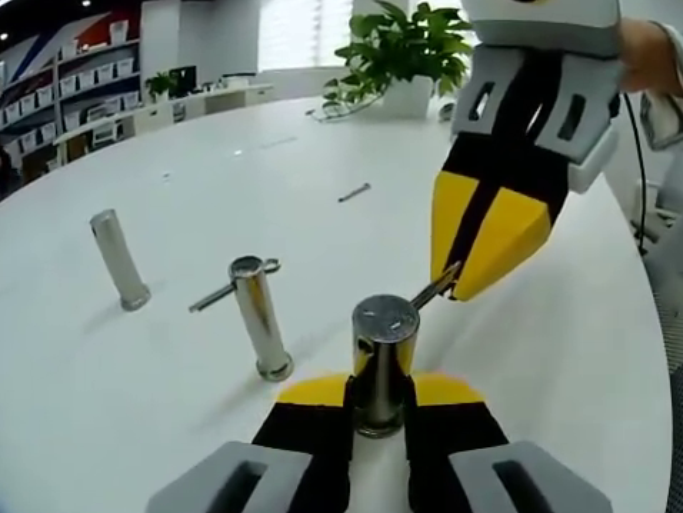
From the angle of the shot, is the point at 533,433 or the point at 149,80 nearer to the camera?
the point at 533,433

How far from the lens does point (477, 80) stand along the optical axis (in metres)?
0.118

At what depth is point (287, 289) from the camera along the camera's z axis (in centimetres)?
19.0

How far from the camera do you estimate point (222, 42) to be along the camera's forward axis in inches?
148.93

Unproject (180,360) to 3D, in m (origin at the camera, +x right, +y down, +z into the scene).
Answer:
(-0.088, 0.056, 0.140)

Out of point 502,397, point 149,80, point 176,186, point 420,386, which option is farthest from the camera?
point 149,80

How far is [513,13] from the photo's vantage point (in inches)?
3.23

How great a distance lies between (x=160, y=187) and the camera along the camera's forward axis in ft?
1.133

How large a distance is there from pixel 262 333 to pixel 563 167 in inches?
5.31

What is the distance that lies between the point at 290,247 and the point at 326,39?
341.6 cm

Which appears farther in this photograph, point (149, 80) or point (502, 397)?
point (149, 80)

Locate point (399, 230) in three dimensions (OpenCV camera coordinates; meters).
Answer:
(0.048, -0.022, 0.250)

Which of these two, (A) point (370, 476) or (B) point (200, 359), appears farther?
(B) point (200, 359)

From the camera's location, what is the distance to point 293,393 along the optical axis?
0.090m

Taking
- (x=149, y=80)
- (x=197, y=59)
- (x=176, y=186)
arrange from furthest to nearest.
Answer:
1. (x=197, y=59)
2. (x=149, y=80)
3. (x=176, y=186)

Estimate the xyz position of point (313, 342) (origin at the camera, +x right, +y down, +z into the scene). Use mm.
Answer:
(-15, 45, 155)

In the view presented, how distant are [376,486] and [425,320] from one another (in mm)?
98

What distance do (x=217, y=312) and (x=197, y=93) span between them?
3590 millimetres

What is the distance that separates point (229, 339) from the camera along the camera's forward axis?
15.5 centimetres

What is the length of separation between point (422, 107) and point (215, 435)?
2.815 feet

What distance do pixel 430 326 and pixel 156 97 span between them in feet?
11.238

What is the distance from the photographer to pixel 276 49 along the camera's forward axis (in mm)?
3191

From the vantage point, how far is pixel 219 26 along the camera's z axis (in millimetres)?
3688
